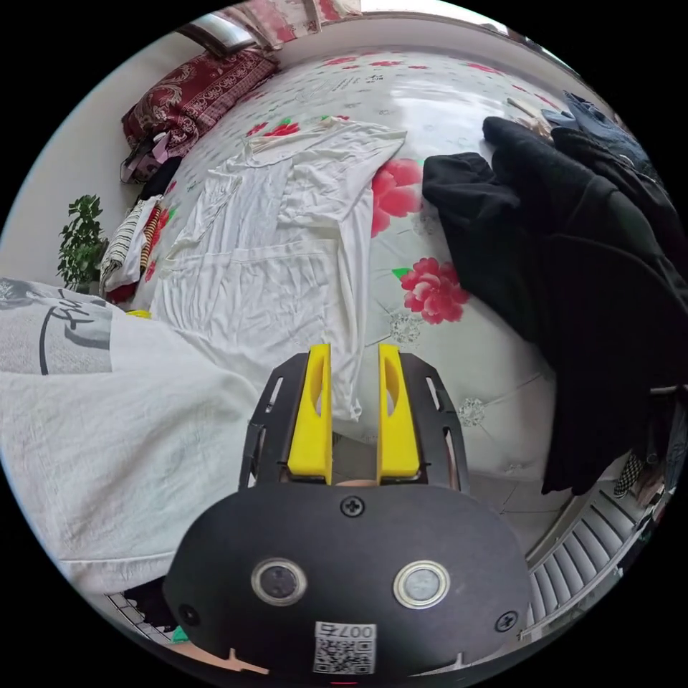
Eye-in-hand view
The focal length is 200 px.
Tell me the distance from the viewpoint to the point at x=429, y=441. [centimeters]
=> Approximately 6.4cm.
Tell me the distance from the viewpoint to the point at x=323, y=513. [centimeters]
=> Approximately 4.2cm.
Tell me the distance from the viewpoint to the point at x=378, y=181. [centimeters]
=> Approximately 24.8cm.
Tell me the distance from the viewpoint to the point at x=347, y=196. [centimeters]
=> Approximately 24.8cm.
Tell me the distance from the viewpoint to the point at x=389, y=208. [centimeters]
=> Approximately 24.1cm.
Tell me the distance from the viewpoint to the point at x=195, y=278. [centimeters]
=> Approximately 35.4cm.
